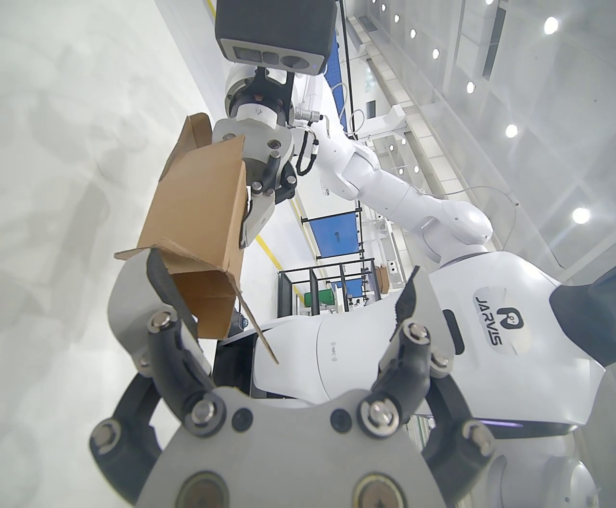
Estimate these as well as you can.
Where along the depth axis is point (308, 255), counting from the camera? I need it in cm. 428.7 cm
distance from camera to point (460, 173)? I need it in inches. 164.8 in
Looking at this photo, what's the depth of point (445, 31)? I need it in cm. 364.7 cm
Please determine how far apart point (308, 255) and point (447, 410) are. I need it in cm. 422.3 cm
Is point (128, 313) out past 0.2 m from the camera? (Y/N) N
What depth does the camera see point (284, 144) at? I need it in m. 0.203 m
